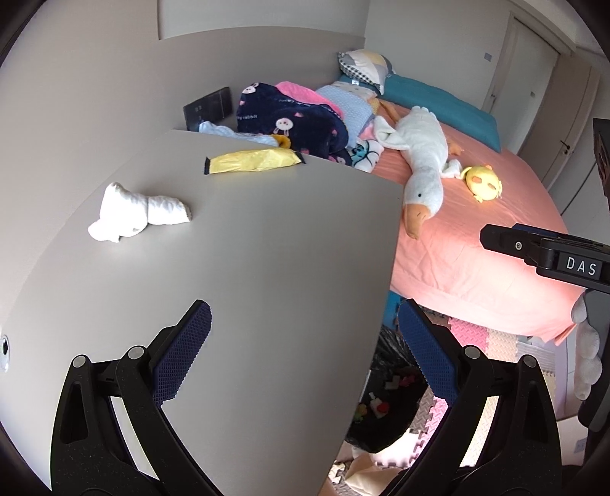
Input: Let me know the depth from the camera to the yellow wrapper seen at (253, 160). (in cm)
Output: 31.6 cm
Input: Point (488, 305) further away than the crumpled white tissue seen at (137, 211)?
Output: yes
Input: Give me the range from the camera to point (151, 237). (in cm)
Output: 24.3 cm
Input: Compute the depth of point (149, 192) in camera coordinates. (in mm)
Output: 292 mm
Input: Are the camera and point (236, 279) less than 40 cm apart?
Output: yes
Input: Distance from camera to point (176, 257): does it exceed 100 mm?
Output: yes
